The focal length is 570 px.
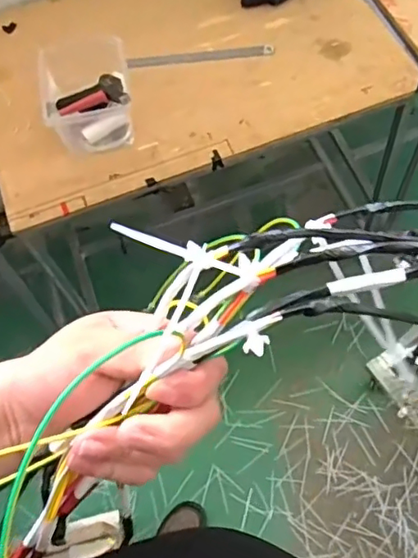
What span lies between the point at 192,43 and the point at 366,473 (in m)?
1.11

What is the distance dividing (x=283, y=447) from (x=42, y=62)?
106.8cm

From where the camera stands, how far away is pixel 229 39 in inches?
48.18

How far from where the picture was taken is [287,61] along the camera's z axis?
1.18 m

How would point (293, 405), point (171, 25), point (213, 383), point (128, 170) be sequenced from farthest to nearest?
point (293, 405) → point (171, 25) → point (128, 170) → point (213, 383)

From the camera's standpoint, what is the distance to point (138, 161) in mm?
1107

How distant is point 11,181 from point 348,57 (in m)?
0.73

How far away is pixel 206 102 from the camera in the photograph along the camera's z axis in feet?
3.74

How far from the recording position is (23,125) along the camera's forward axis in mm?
1173

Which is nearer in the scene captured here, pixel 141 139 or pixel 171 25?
pixel 141 139

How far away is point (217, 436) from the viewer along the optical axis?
4.980 feet

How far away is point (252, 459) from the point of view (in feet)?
4.88

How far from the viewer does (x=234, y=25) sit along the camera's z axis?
4.095 feet

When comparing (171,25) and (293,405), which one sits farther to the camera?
(293,405)

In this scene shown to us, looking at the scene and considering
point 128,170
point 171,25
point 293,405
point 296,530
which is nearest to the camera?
point 128,170

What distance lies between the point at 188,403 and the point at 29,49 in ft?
3.86

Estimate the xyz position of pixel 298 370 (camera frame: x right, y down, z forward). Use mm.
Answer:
(247, 251, 1566)

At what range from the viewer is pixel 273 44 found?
1.21m

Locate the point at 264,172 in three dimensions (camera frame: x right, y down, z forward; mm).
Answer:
(186, -356, 1905)

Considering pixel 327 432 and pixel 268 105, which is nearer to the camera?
pixel 268 105

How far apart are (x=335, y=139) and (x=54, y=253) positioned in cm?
93.5

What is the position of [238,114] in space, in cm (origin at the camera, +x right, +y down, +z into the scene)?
(6.0, -32.7, 112.8)
